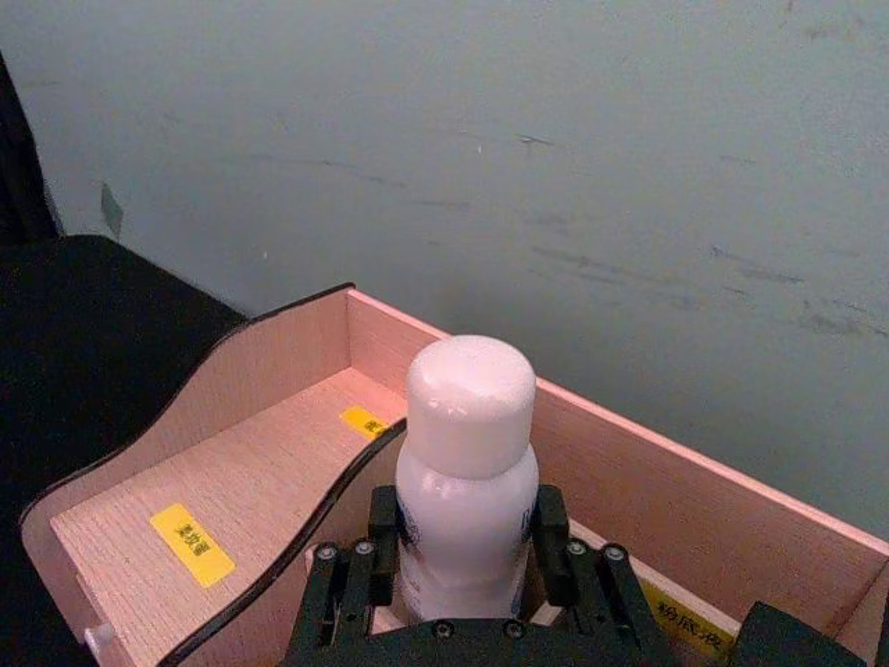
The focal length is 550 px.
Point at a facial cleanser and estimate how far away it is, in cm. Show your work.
Location: (466, 460)
Opposite edges: (395, 478), (538, 478)
Size in the image = 538 − 395 = 143 px
Real size ≈ 3.8 cm
Distance from the camera = focal length × real size ÷ size in the image = 550 × 3.8 ÷ 143 = 14.6 cm
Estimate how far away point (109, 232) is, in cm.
74.3
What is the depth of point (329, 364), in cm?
33.5
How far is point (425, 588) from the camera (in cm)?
15.6
